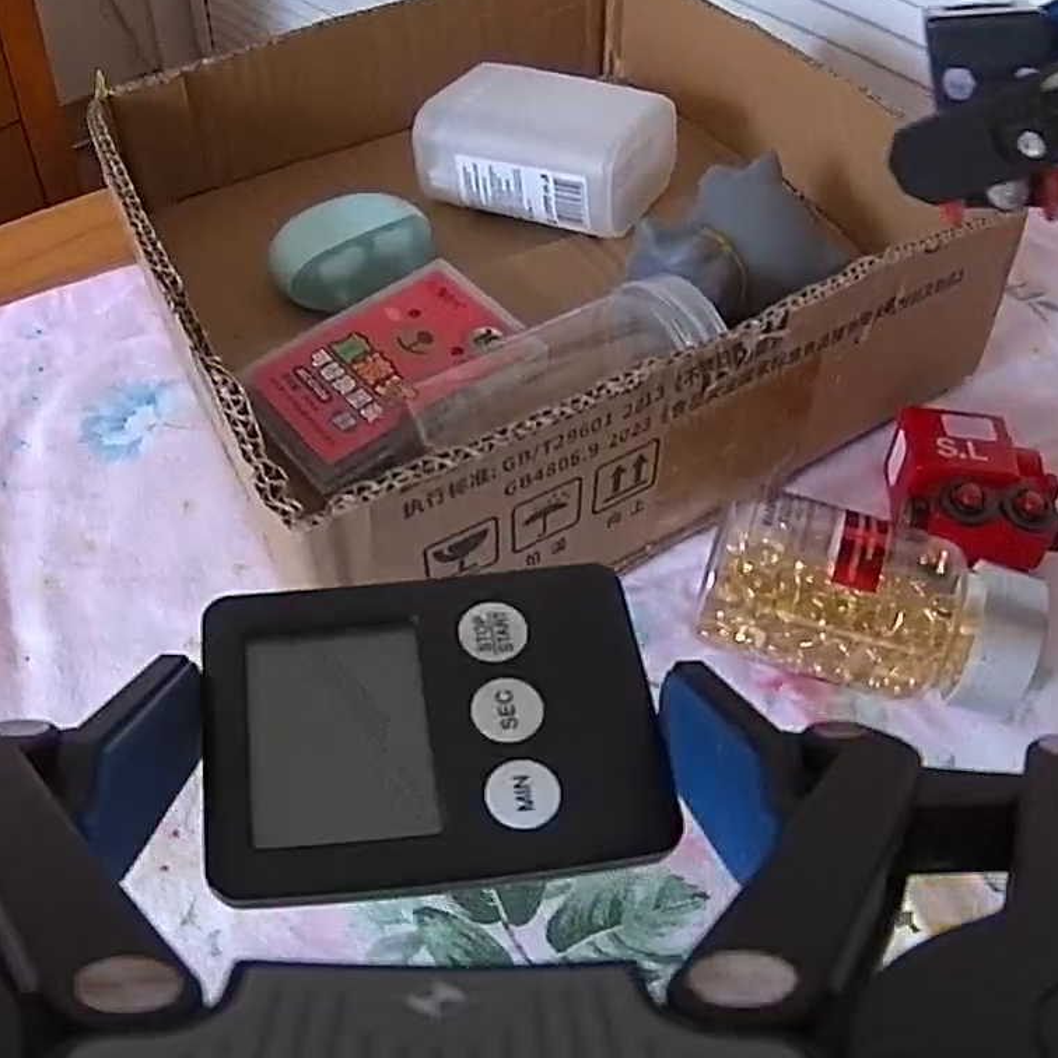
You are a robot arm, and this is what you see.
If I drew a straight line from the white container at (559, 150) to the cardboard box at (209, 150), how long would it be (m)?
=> About 0.152 m
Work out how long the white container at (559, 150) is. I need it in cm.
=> About 9.8 cm
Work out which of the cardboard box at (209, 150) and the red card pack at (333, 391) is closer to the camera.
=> The red card pack
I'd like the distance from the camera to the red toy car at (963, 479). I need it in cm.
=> About 28.4 cm
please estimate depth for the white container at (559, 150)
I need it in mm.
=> About 360 mm
